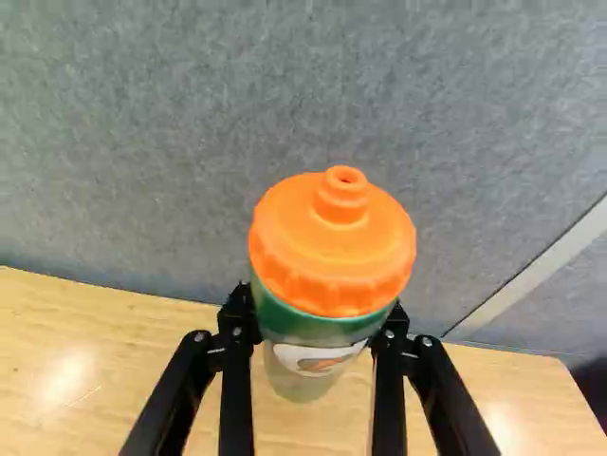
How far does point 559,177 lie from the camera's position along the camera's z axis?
20.7 cm

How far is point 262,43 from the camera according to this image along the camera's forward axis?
16.2 cm

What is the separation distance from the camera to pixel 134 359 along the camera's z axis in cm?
28.6

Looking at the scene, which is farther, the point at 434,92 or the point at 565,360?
the point at 565,360

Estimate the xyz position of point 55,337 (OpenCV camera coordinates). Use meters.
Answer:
(-0.337, 0.131, 0.286)

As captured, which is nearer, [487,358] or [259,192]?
[259,192]

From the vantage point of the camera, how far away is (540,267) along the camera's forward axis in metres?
0.282

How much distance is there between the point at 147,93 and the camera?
189mm

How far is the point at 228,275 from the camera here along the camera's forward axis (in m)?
0.343

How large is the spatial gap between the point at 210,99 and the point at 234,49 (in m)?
0.043

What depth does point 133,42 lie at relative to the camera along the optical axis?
16.5 cm

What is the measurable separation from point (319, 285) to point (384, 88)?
175mm

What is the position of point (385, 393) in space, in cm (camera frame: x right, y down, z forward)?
(3.1, 6.5, 9.4)

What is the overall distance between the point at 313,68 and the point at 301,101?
0.024 meters

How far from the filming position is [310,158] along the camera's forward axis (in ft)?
0.709

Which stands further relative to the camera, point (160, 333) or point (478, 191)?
point (160, 333)

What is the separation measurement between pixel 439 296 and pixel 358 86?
0.305 m

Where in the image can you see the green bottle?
(333, 253)
